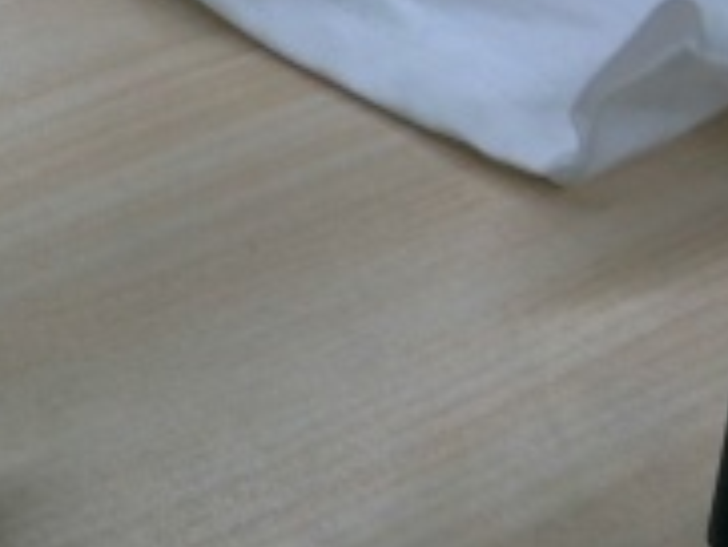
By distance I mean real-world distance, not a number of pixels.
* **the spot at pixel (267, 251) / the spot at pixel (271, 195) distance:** 1 centimetre
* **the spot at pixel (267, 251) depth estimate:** 13 centimetres
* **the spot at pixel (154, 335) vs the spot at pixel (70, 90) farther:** the spot at pixel (70, 90)
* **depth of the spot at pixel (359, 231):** 13 centimetres
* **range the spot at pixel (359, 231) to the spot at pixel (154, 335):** 3 centimetres
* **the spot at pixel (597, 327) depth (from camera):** 13 centimetres
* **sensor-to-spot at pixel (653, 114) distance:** 15 centimetres
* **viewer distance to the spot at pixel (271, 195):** 13 centimetres
